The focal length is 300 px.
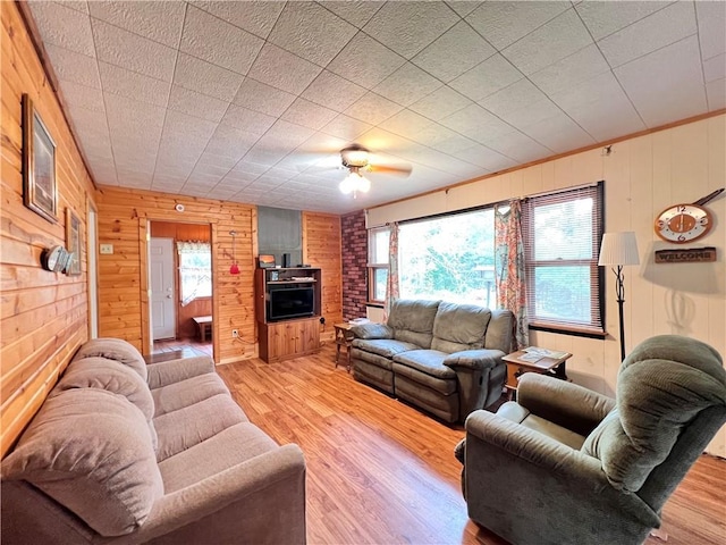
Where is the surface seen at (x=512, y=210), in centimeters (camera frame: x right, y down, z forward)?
(158, -65, 321)

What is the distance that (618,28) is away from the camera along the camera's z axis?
54.4 inches

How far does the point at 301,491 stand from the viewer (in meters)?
1.30

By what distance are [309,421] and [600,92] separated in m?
3.27

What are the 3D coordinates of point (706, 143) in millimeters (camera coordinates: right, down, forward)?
(2434, -913, 2152)

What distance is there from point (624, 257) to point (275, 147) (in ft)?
9.40

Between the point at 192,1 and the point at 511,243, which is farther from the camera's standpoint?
the point at 511,243

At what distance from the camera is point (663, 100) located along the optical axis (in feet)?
6.45

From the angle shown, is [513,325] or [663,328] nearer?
[663,328]

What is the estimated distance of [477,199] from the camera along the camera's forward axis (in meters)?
3.63

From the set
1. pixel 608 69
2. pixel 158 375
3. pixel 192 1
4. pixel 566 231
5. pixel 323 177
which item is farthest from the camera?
pixel 323 177

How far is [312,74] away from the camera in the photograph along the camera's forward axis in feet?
5.45

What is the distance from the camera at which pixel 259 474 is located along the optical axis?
121 centimetres

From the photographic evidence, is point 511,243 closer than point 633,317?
No

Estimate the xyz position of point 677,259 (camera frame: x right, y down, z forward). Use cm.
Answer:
(236, -10, 228)

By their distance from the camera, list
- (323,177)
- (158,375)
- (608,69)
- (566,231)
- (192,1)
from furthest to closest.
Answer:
(323,177), (566,231), (158,375), (608,69), (192,1)

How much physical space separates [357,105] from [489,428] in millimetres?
2031

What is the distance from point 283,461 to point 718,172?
10.8 ft

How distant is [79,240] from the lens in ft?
8.03

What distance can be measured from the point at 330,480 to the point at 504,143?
294cm

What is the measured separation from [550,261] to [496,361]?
116cm

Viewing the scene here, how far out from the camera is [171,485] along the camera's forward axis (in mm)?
1361

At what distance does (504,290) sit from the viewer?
3.30 metres
